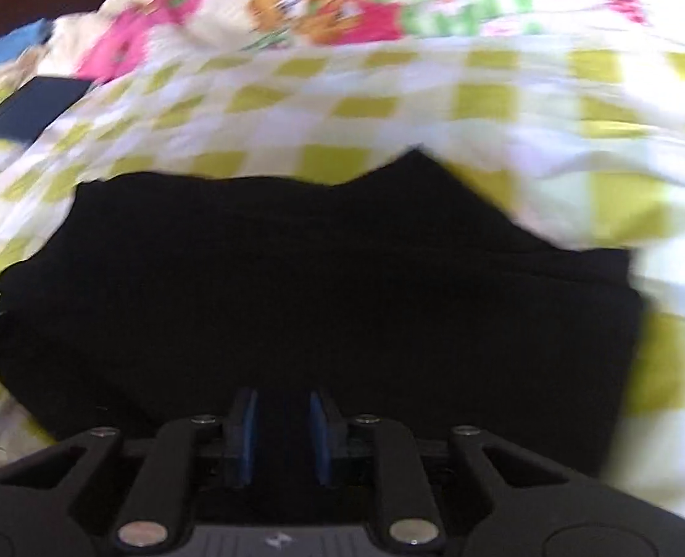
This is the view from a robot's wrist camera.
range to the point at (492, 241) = 23.3 centimeters
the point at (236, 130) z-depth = 37.9 centimeters
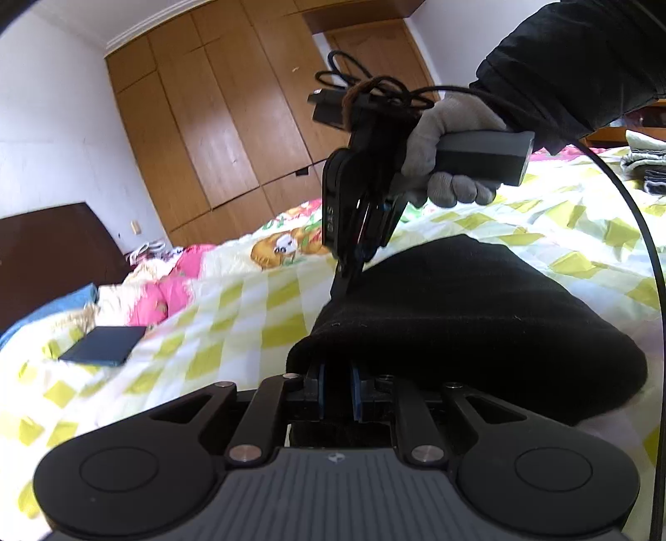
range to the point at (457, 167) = 19.8 centimeters
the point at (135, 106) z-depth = 170.5 centimeters
